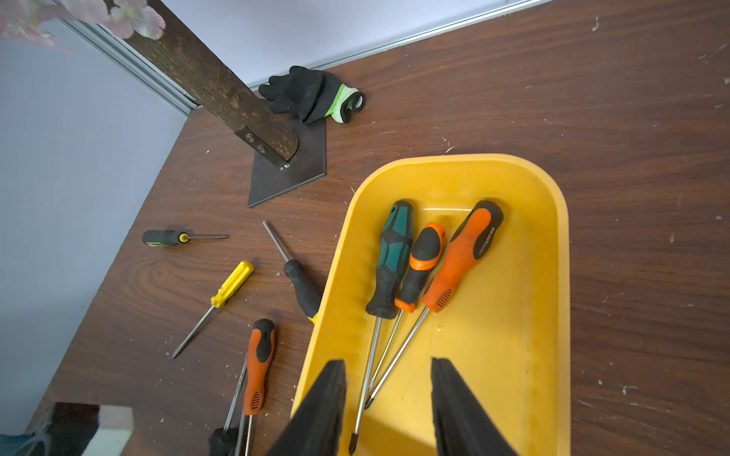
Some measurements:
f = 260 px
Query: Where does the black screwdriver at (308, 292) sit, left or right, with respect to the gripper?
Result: Left.
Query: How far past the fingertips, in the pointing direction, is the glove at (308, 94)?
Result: 39.8 centimeters ahead.
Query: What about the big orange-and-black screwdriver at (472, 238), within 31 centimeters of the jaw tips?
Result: Yes.
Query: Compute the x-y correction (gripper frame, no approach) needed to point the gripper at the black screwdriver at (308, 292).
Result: To center the black screwdriver at (308, 292) on the tool axis, the gripper moves 7.6 centimeters to the left and 9.0 centimeters down.
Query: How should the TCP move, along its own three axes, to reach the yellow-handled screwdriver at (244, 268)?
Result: Move 18.0 centimeters to the left, 10.8 centimeters down and 22.0 centimeters forward.
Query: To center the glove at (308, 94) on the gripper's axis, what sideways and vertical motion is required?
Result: The in-plane displacement from the gripper axis to the glove at (308, 94) amounts to 11.6 centimeters to the left and 8.7 centimeters up.
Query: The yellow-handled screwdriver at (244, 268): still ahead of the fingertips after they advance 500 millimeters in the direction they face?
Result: No.
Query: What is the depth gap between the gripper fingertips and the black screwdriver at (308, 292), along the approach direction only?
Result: That'd be 15.4 centimeters.
